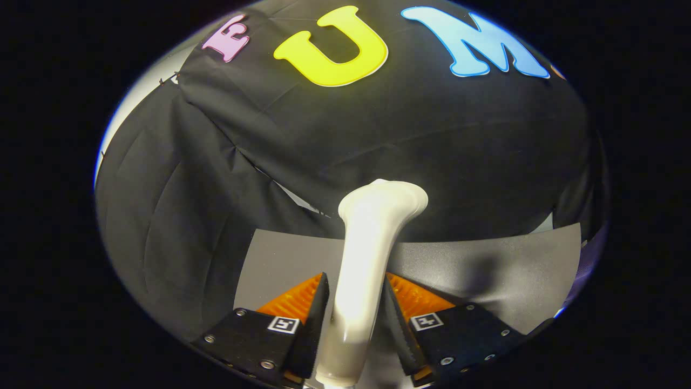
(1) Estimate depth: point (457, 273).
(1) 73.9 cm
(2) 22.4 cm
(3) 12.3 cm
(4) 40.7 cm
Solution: 3
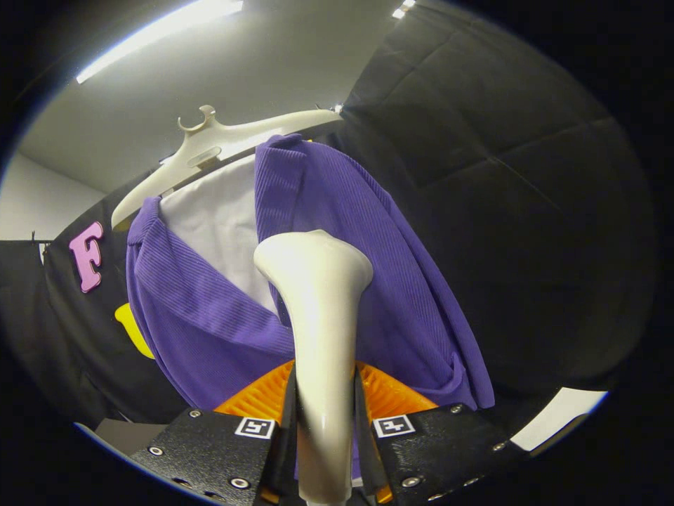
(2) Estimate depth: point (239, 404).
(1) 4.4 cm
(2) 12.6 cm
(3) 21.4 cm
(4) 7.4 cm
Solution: 4
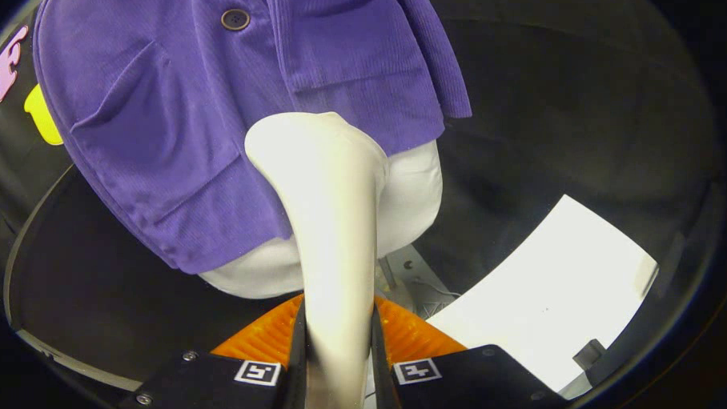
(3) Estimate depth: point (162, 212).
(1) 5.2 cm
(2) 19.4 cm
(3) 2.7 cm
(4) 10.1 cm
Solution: 2
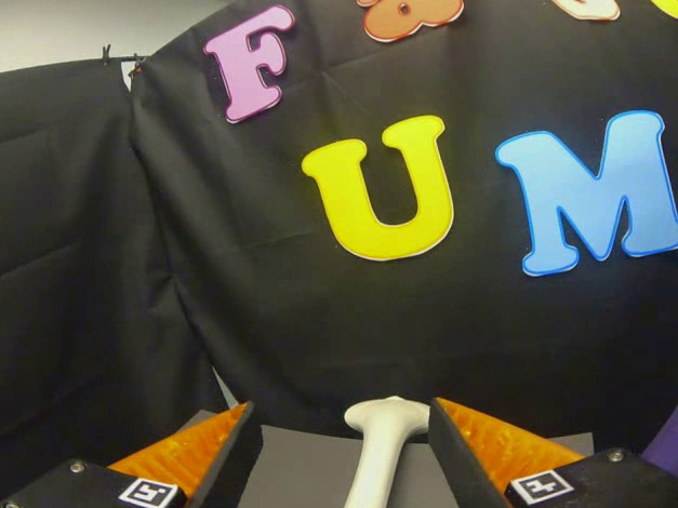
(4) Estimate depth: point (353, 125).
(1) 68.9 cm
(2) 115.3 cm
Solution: 1
